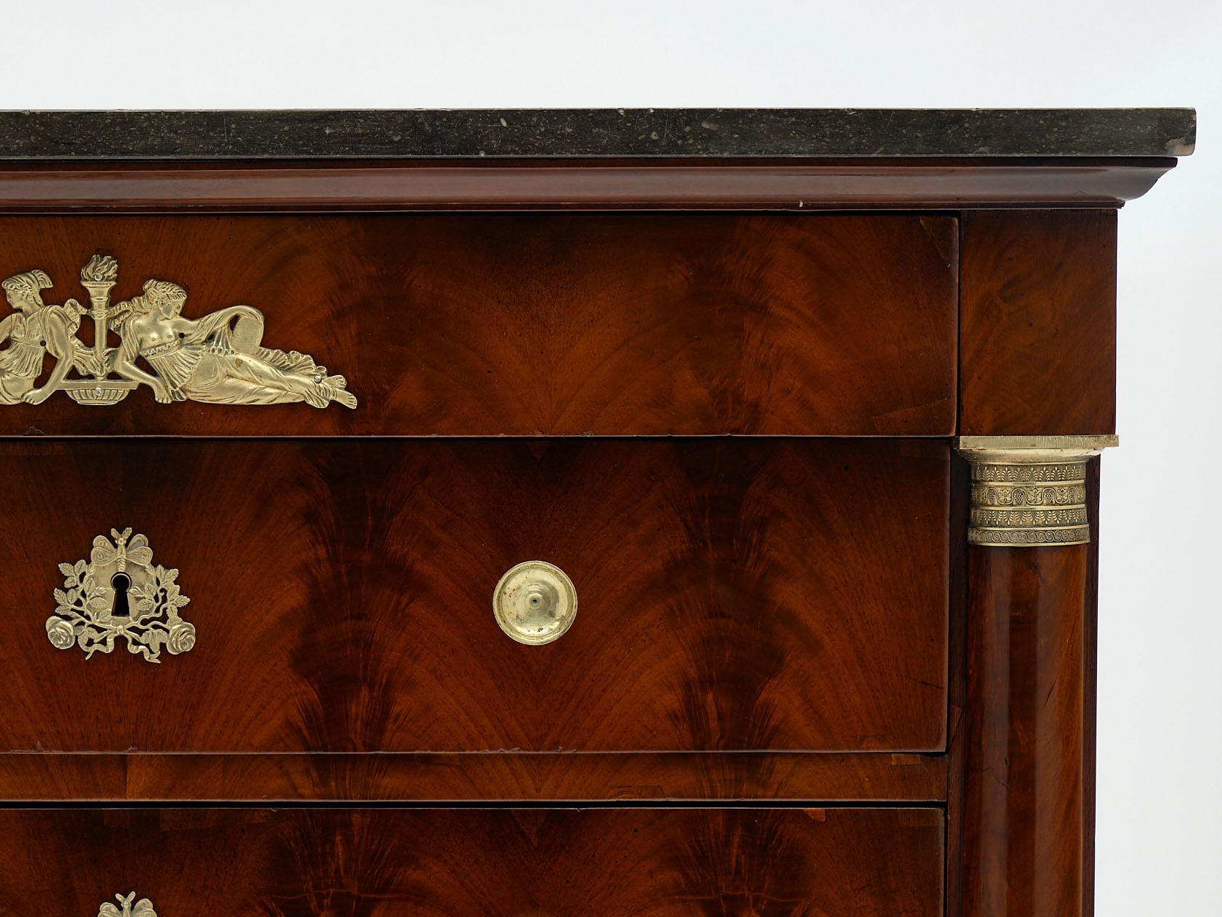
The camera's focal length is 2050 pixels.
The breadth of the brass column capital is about 9.2 cm.
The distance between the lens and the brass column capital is 119.2 cm.
